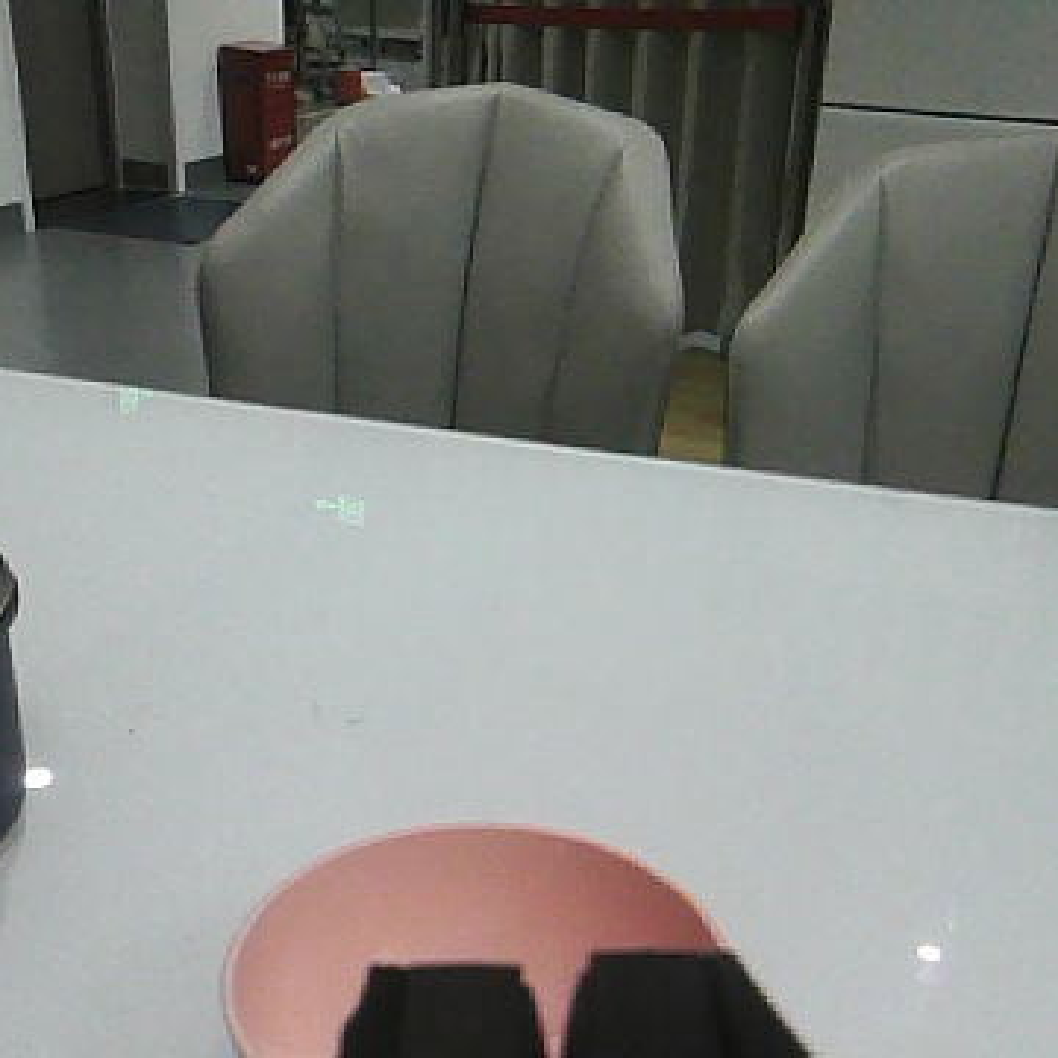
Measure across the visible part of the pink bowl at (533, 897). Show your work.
Physical span ≈ 13.6 cm
Opposite edges: (228, 1010), (688, 899)
Apparent span = √((688 − 228)² + (1010 − 899)²) = 473 px
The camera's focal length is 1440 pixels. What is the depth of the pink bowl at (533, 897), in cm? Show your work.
Distance = focal length × physical span / apparent span = 1440 × 13.6 / 473 = 41.4 cm
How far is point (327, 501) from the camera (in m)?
0.862
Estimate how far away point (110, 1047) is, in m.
0.436
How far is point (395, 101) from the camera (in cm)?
141.0
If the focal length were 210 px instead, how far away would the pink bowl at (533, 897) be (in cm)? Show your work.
Distance = focal length × physical span / apparent span = 210 × 13.6 / 473 = 6.0 cm
